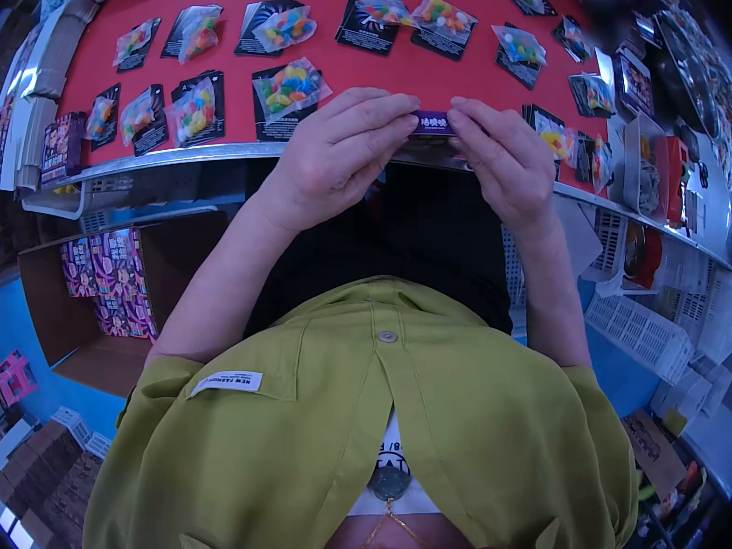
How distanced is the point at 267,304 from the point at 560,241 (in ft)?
1.010

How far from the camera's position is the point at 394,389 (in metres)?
0.162

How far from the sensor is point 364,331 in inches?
7.77

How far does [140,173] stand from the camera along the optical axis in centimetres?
55.1

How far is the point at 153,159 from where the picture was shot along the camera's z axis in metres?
0.246

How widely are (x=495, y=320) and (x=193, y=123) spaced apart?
449 millimetres

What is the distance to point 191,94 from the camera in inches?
9.11

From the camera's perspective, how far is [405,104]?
166 millimetres

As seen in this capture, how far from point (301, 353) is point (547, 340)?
24.6 centimetres

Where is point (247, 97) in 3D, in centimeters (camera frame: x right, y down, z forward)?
(-12.5, -19.1, 24.7)

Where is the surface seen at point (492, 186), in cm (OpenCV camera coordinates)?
(9.7, -6.7, 19.7)

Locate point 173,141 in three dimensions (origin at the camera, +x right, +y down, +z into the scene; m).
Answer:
(-0.221, -0.155, 0.250)

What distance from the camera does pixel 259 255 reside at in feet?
0.728

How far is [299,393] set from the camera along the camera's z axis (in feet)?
0.515

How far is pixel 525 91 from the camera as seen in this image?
0.253 metres
